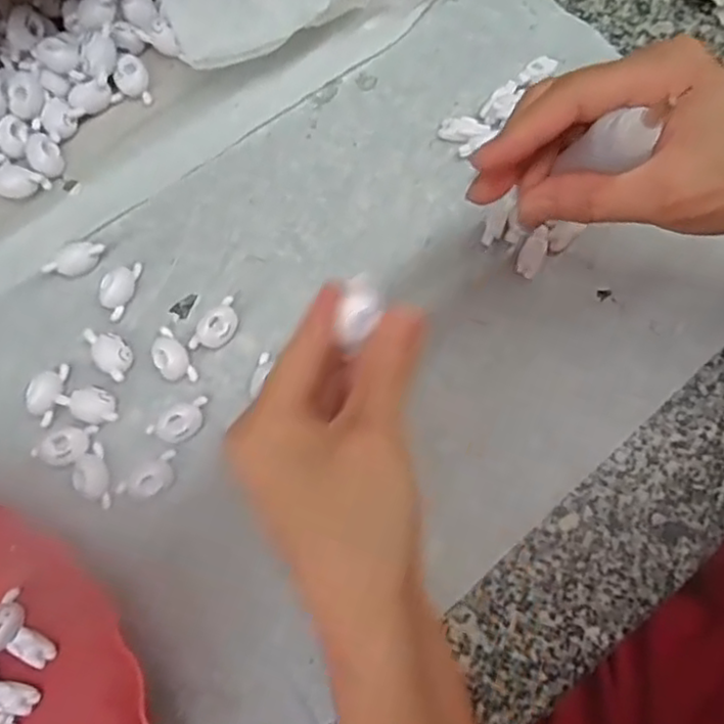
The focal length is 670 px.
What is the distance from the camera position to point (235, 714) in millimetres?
322

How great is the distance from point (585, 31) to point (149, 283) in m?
0.302

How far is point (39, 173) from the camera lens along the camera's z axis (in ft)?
1.223

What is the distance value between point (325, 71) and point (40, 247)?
19.8cm

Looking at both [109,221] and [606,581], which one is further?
[109,221]

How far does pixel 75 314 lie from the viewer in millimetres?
375

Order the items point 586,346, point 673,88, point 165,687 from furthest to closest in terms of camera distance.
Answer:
point 586,346 > point 165,687 > point 673,88

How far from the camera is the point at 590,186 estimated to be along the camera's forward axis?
0.844 ft

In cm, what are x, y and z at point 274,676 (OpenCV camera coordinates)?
(-4.2, 15.3, 32.6)

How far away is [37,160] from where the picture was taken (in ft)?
1.219

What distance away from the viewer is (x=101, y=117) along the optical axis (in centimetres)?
39.1

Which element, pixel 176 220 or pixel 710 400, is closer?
pixel 710 400

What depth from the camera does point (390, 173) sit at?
391mm

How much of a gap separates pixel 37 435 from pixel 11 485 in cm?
2.8

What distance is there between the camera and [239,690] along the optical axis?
0.326 m

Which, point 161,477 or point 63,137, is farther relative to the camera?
point 63,137

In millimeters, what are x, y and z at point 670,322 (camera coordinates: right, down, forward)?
(167, -21, 363)

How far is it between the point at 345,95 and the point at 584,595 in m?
0.310

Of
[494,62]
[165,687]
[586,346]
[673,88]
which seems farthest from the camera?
[494,62]

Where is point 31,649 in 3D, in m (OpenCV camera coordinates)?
(-0.160, 0.139, 0.326)

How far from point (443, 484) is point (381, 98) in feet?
0.759

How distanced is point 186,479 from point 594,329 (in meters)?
0.231

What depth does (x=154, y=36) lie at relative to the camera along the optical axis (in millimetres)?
384
